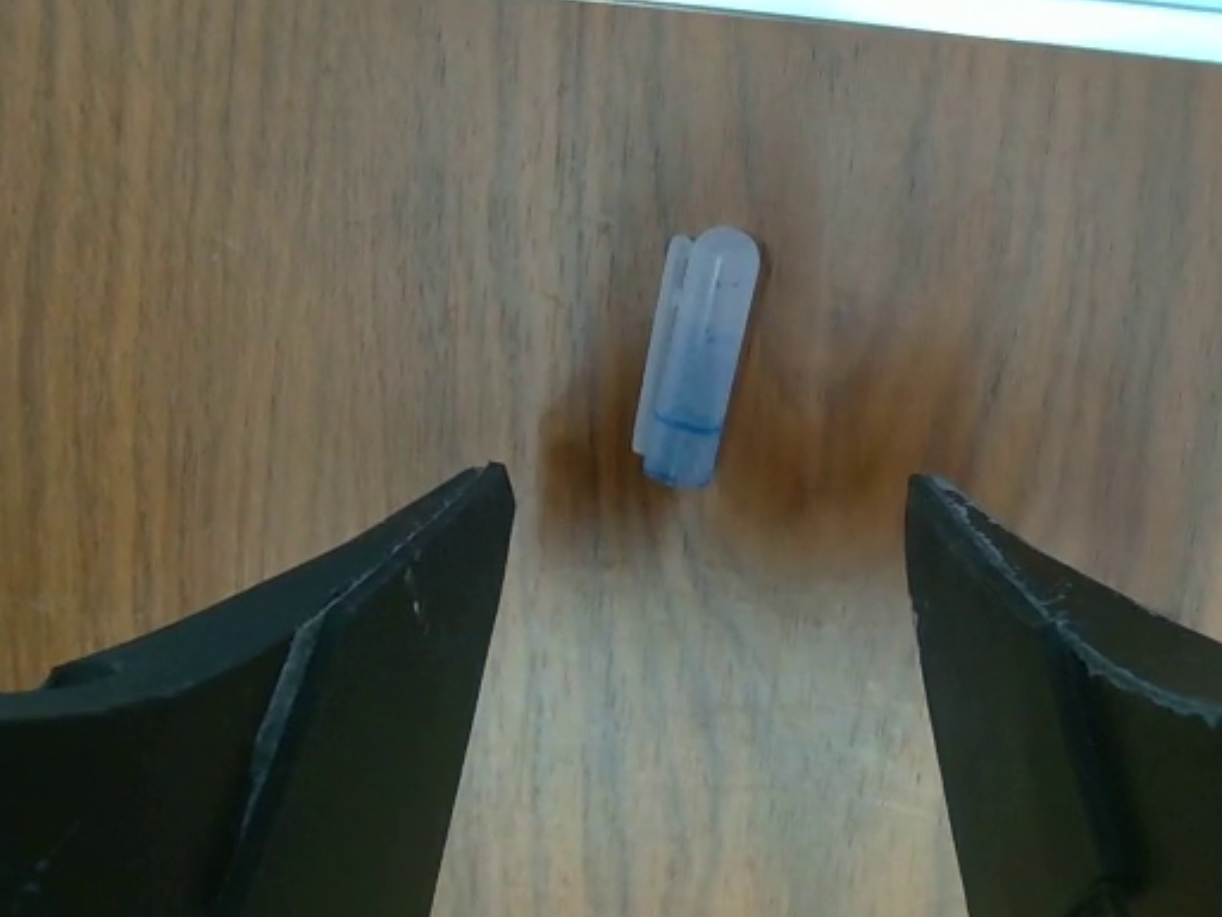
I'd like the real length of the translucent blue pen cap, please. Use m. 0.044
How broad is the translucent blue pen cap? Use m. 0.016
